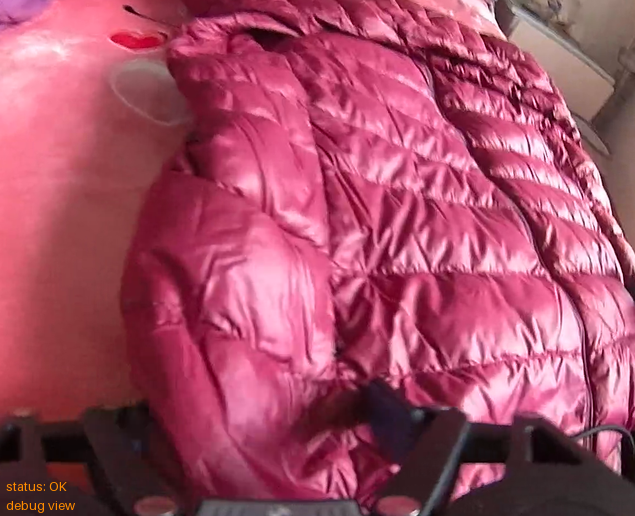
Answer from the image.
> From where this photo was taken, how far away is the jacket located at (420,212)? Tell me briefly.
Approximately 22.2 centimetres.
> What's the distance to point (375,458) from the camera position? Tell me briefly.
12.9 centimetres or so.
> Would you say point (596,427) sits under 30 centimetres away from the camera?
Yes
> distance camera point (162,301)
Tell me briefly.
12.3 centimetres, roughly.
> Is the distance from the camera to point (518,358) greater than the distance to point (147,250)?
Yes
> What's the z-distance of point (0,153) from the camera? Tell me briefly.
Around 17.9 centimetres.
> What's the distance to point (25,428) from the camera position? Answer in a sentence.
It's roughly 7.1 centimetres from the lens.
